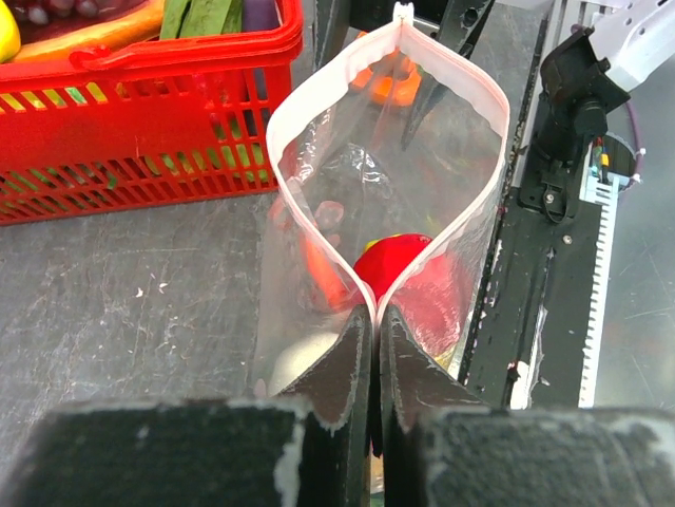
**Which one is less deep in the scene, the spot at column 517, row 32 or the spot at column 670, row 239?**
The spot at column 670, row 239.

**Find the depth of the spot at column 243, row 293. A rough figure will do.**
About 20 inches.

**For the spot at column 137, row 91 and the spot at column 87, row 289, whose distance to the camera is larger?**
The spot at column 87, row 289.

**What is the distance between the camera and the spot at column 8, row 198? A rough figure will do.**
About 19 inches.

